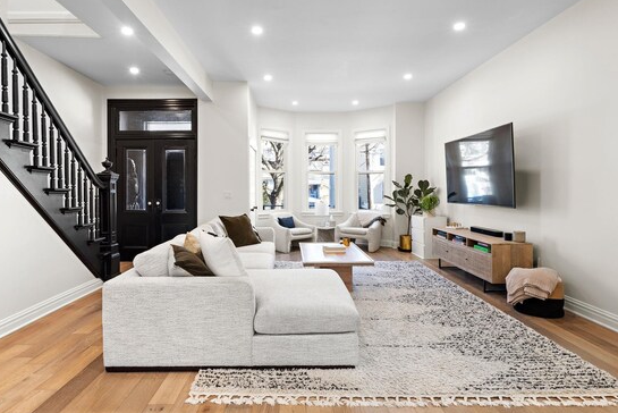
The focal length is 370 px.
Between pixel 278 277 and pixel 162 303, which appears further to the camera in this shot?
pixel 278 277

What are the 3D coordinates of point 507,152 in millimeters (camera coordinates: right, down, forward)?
(2118, -581, 4092)

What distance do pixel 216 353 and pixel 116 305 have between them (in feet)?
2.18

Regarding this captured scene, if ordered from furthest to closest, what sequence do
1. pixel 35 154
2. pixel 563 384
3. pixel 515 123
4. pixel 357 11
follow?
pixel 515 123 → pixel 357 11 → pixel 35 154 → pixel 563 384

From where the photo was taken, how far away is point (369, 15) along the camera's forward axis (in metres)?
3.58

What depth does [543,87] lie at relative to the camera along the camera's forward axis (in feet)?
12.7

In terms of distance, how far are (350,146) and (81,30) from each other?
5.32 m

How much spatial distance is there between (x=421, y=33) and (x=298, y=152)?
4210 millimetres

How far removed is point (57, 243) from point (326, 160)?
5549 mm

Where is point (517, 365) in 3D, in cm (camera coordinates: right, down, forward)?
(128, 98, 240)

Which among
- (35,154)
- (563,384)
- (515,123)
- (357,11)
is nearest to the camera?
(563,384)

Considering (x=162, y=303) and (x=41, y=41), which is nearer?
(x=162, y=303)

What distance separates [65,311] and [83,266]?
0.69 metres

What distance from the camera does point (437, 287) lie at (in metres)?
4.30

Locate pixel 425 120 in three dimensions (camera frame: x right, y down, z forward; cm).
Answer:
(217, -160, 705)

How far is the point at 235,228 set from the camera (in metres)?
4.67

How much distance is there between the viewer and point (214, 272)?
2.41 m

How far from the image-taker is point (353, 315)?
227 centimetres

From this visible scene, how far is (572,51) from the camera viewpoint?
11.5 ft

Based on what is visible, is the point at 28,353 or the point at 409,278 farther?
the point at 409,278

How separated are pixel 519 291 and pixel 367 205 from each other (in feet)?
15.0

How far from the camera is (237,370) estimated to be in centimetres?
226

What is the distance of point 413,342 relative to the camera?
2.73 metres
